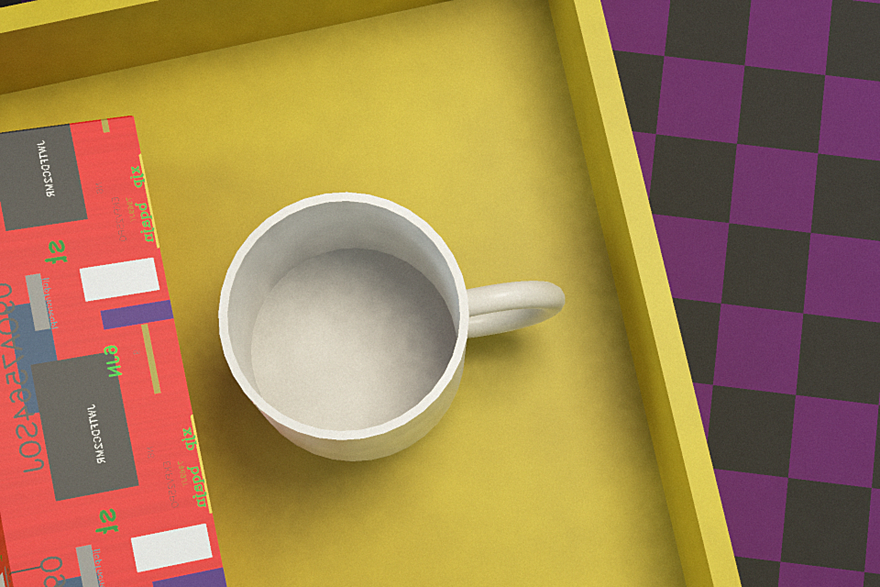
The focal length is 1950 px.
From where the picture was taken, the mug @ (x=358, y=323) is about 30 inches away.
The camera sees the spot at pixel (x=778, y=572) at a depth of 29 inches.
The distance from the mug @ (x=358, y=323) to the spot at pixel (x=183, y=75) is 5 inches.
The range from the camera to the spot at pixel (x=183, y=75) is 31 inches.
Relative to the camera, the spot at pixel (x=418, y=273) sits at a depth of 30 inches.
